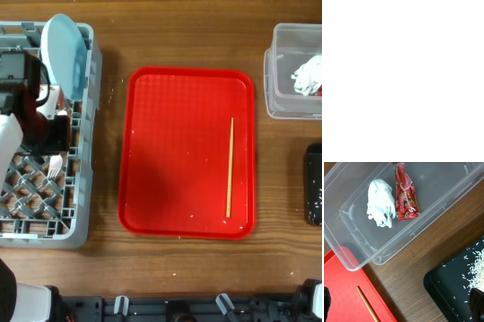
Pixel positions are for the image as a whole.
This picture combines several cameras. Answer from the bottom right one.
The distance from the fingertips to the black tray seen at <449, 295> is 24.7 centimetres.
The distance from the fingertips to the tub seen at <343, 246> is 22.3 centimetres.
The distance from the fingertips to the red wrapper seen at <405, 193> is 25.9 centimetres.
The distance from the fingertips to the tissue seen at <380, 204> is 25.8 centimetres.
